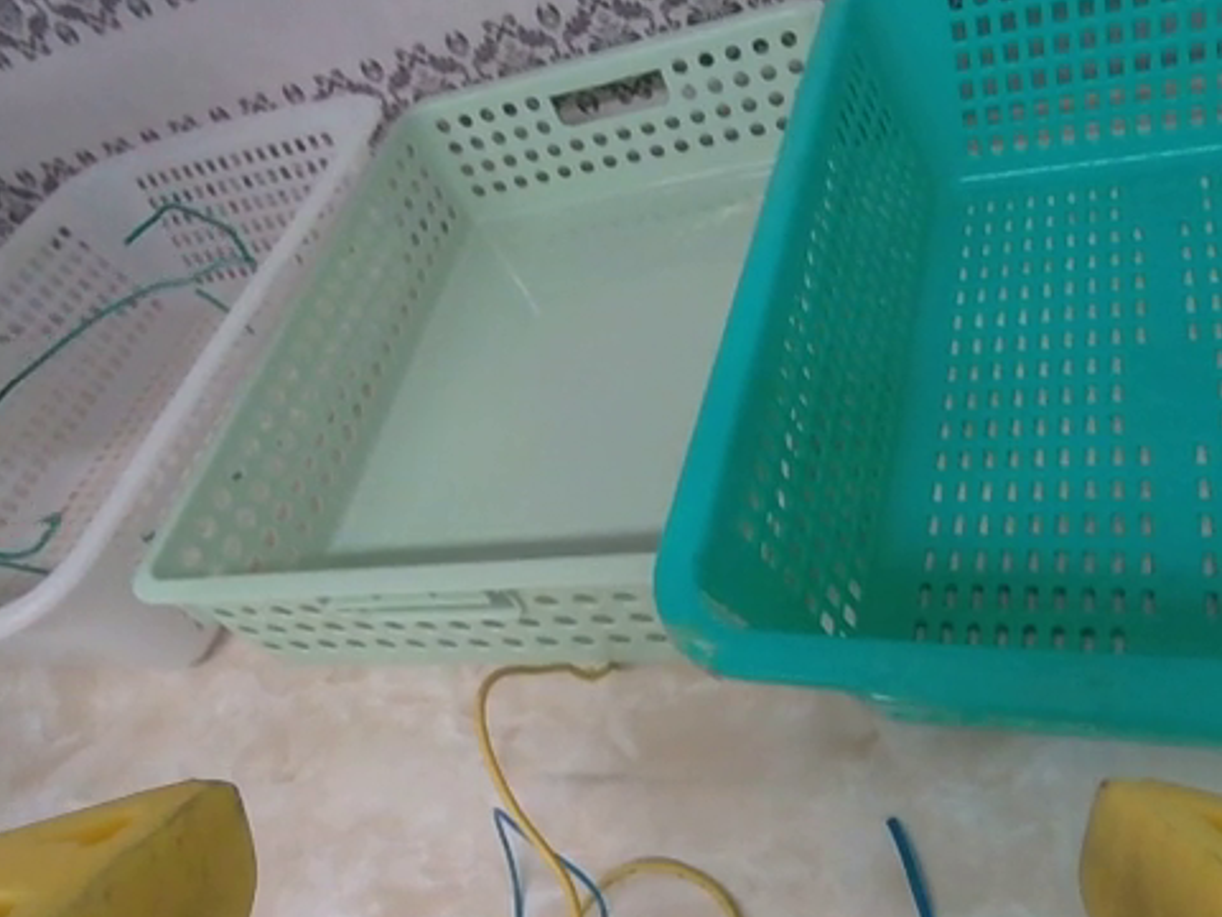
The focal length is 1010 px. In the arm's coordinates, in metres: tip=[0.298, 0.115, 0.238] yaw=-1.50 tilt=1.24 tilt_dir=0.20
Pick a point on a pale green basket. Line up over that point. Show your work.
Pale green basket: pixel (439, 477)
Where the gripper would land: below the picture
Offset right in the picture ≈ -0.195 m
Offset up in the picture ≈ 0.292 m
Picture right, in the arm's axes = (cos(yaw), sin(yaw)) = (cos(-1.50), sin(-1.50)) = (0.071, -0.997)
Picture up, in the arm's axes = (-sin(yaw), cos(yaw)) = (0.997, 0.071)
Move = offset right × picture right + offset up × picture up = -0.195 × (0.071, -0.997) + 0.292 × (0.997, 0.071) = (0.277, 0.215) m
Goal = tip + move = (0.298, 0.115) + (0.277, 0.215) = (0.575, 0.330) m
Length of the move = √(0.277² + 0.215²) = 0.351 m
Already lined up (within 0.02 m)? 0.351 ≥ 0.02, so no
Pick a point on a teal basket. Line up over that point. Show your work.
Teal basket: pixel (1088, 421)
Where the gripper would land: below the picture
Offset right in the picture ≈ 0.089 m
Offset up in the picture ≈ 0.229 m
Picture right, in the arm's axes = (cos(yaw), sin(yaw)) = (cos(-1.50), sin(-1.50)) = (0.071, -0.997)
Picture up, in the arm's axes = (-sin(yaw), cos(yaw)) = (0.997, 0.071)
Move = offset right × picture right + offset up × picture up = 0.089 × (0.071, -0.997) + 0.229 × (0.997, 0.071) = (0.235, -0.072) m
Goal = tip + move = (0.298, 0.115) + (0.235, -0.072) = (0.533, 0.043) m
Length of the move = √(0.235² + (-0.072)²) = 0.246 m
Already lined up (within 0.02 m)? 0.246 ≥ 0.02, so no
